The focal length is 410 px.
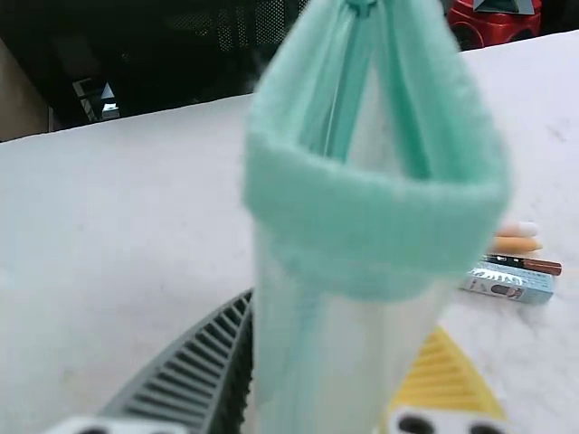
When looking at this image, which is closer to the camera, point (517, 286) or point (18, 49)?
point (517, 286)

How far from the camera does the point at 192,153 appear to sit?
40.0 cm

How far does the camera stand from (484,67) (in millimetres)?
496

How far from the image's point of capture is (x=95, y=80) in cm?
131.0

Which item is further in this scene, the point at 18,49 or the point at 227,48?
the point at 18,49

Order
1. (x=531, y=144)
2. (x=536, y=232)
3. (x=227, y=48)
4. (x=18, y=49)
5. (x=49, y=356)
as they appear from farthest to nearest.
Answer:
(x=18, y=49), (x=227, y=48), (x=531, y=144), (x=536, y=232), (x=49, y=356)

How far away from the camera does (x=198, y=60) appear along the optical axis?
574mm

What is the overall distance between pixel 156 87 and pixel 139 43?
74mm

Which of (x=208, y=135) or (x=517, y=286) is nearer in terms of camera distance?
(x=517, y=286)

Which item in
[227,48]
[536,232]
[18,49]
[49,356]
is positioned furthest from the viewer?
[18,49]

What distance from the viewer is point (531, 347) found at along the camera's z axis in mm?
246

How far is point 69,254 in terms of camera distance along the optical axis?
316 mm

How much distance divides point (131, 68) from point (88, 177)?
0.857ft

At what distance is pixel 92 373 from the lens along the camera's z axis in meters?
0.248

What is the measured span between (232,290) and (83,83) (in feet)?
4.181

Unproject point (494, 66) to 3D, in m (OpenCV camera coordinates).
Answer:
(0.248, -0.184, 0.497)

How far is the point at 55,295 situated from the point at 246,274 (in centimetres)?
13.5

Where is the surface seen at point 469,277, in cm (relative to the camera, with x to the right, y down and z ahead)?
(11.7, 3.8, 26.7)

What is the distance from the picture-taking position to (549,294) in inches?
10.00

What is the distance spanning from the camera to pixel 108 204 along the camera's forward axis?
354 mm

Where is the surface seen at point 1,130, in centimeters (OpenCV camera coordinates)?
(-61.9, -18.8, 87.7)

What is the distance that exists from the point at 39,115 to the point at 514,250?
1.199 metres

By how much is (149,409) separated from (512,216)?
0.318 meters
